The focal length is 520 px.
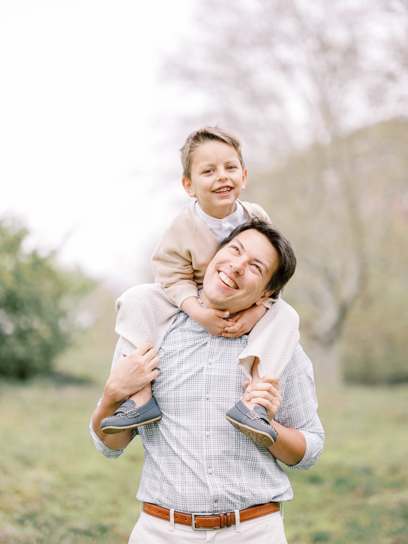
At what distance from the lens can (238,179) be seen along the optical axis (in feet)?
8.05

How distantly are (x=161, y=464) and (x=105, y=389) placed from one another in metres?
0.38

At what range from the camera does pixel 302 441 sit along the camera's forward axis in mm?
2162

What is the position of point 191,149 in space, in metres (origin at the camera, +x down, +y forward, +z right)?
(-0.60, 2.54, -0.06)

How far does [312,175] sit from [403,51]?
6040mm

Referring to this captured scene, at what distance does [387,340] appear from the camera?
16.6m

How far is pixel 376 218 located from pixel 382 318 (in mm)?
3006

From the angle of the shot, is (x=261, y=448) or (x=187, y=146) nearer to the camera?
(x=261, y=448)

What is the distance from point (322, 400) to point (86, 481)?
664 cm

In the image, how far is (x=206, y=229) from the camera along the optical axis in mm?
2469

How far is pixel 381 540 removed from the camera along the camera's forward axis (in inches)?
193

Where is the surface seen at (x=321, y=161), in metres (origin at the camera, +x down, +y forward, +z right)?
(-2.80, 13.09, 2.96)

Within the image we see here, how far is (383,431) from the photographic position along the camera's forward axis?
9328 millimetres

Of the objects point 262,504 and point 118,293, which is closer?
point 262,504

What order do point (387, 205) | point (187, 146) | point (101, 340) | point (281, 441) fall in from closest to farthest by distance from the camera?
point (281, 441)
point (187, 146)
point (387, 205)
point (101, 340)

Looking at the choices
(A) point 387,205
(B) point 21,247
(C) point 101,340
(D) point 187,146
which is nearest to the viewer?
(D) point 187,146

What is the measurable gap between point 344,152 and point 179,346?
38.4 ft

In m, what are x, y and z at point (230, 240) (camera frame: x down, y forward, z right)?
(-0.15, 2.38, 0.12)

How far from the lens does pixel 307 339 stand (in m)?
16.5

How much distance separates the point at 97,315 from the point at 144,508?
937 centimetres

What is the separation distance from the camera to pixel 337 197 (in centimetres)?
1445

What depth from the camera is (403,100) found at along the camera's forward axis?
8695mm
